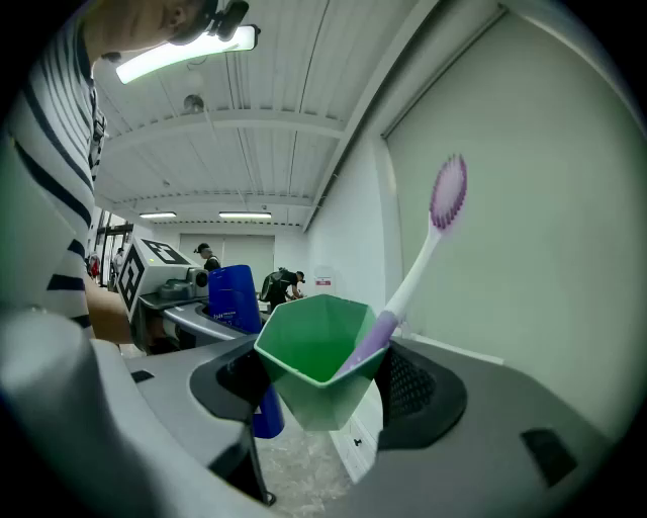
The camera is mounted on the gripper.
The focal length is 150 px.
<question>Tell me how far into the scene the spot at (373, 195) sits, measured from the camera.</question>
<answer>Around 120.9cm.</answer>
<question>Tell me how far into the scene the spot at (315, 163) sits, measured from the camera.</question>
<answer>Around 205.5cm.</answer>
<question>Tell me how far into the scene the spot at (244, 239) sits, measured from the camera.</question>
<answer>Around 410.3cm.</answer>
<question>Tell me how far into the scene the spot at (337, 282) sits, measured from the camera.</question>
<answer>Around 197.1cm.</answer>
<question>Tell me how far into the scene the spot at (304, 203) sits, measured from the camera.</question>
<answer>Around 302.1cm.</answer>
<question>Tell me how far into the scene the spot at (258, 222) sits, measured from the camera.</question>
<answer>Around 411.7cm.</answer>
